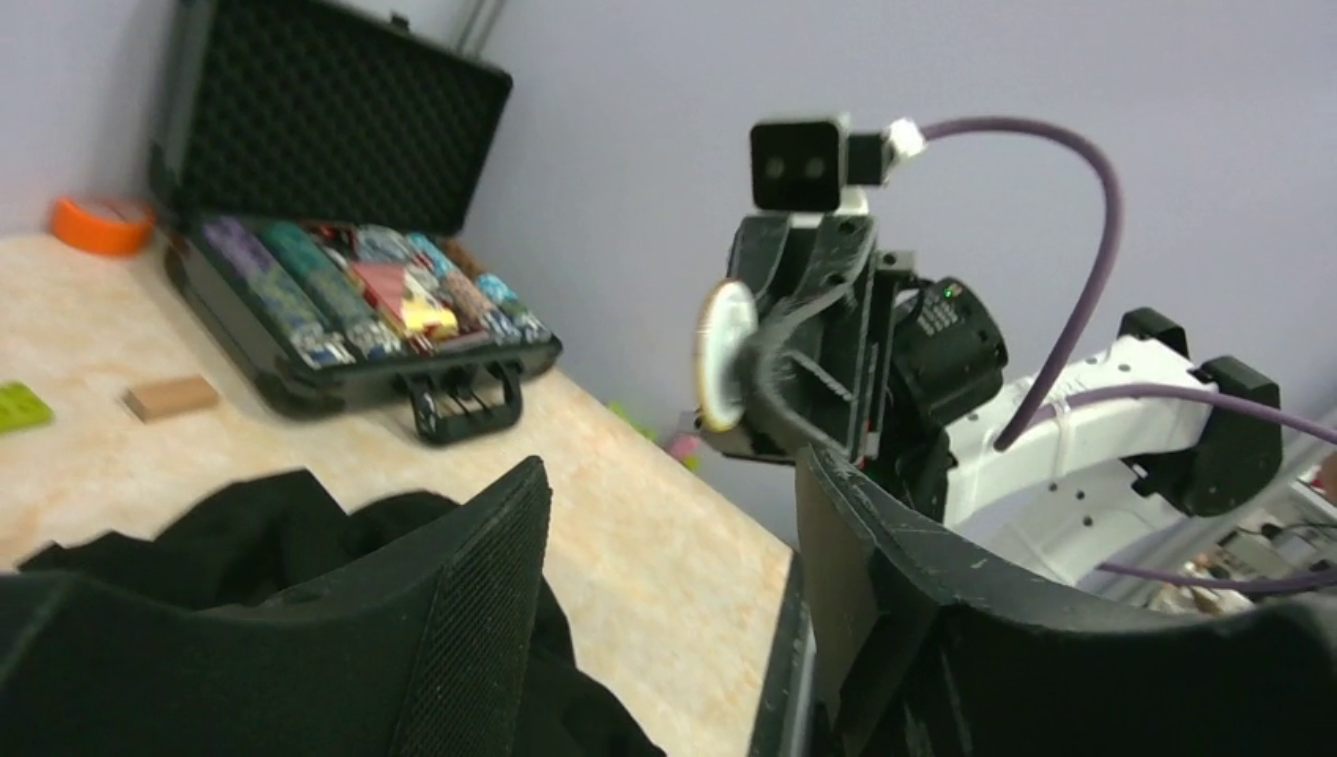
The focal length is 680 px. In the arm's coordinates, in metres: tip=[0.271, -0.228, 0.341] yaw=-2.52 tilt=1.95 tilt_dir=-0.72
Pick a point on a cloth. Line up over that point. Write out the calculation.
Cloth: pixel (267, 535)
Going straight down, the gripper lands: below the image
Offset right in the image: about -0.124 m
Offset up in the image: about 0.192 m
Image right, in the arm's axes = (cos(yaw), sin(yaw)) = (cos(-2.52), sin(-2.52)) = (-0.813, -0.582)
Image up, in the arm's axes = (-sin(yaw), cos(yaw)) = (0.582, -0.813)
Move = offset right * image right + offset up * image up = -0.124 * (-0.813, -0.582) + 0.192 * (0.582, -0.813) = (0.213, -0.084) m
Target = tip + move = (0.271, -0.228) + (0.213, -0.084) = (0.484, -0.312) m
Length of the move = sqrt(0.213^2 + (-0.084)^2) = 0.229 m
Lined up before the move (within 0.02 m)? 0.229 >= 0.02, so no
